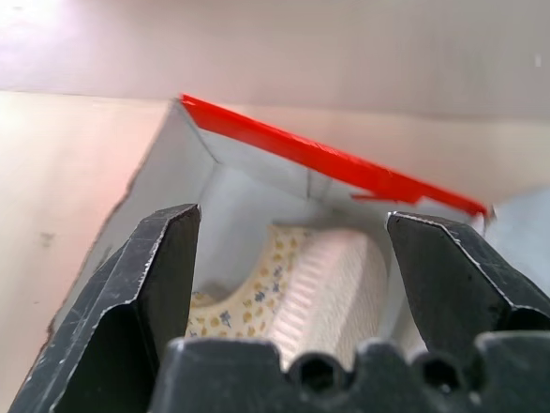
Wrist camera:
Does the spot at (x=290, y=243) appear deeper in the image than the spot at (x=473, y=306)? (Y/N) Y
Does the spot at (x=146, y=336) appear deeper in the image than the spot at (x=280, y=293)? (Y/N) N
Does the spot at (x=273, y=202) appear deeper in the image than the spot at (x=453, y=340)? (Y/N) Y
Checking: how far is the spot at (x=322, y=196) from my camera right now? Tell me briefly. The spot at (x=322, y=196) appears at a camera distance of 20.0cm.
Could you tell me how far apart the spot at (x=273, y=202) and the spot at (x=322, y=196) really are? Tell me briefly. The spot at (x=273, y=202) and the spot at (x=322, y=196) are 3.0cm apart.
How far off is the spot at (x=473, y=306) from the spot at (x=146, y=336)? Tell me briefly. A string stretched from the spot at (x=146, y=336) to the spot at (x=473, y=306) would measure 5.7cm.
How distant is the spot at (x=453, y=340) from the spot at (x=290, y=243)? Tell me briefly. The distance separating the spot at (x=290, y=243) and the spot at (x=453, y=340) is roughly 11.5cm.
